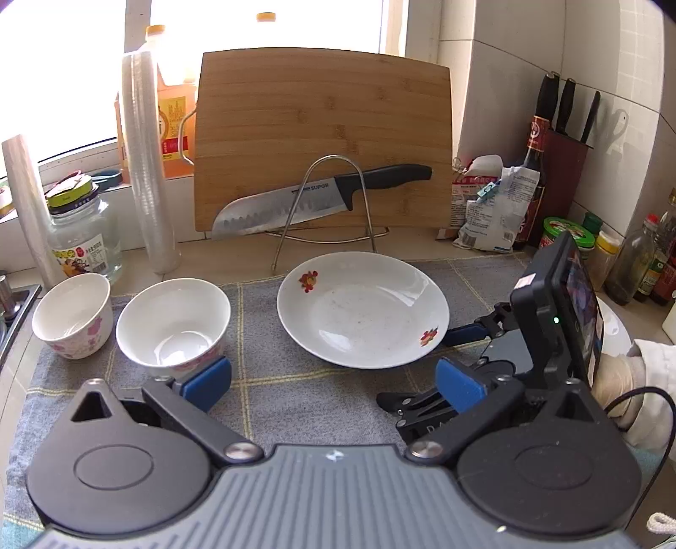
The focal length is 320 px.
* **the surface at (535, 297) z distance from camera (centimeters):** 13.6
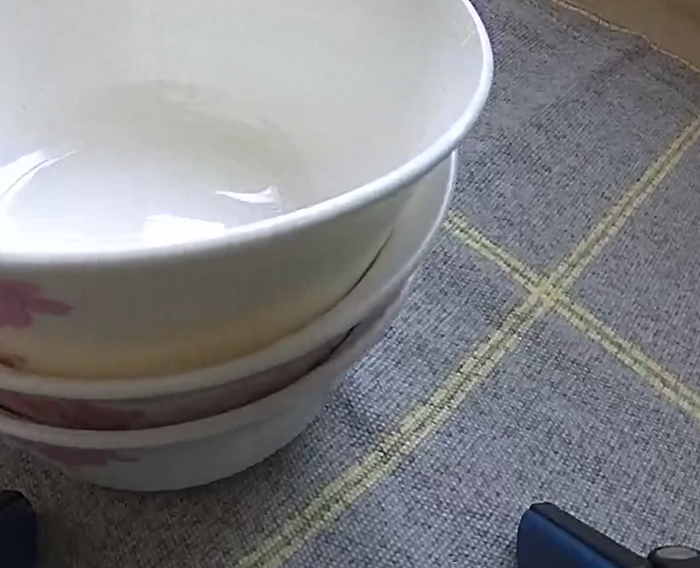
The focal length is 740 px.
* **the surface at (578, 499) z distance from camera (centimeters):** 16.2
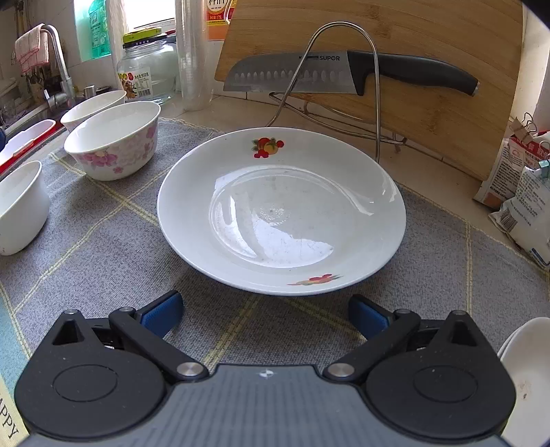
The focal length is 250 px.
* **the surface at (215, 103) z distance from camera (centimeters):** 38.3
